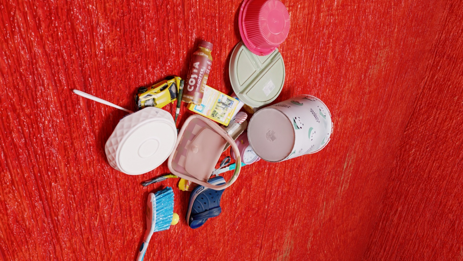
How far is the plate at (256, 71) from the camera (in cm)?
107.0
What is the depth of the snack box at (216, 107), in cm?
100.0
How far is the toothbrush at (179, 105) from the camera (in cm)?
92.5
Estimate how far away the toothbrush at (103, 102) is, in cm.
80.2
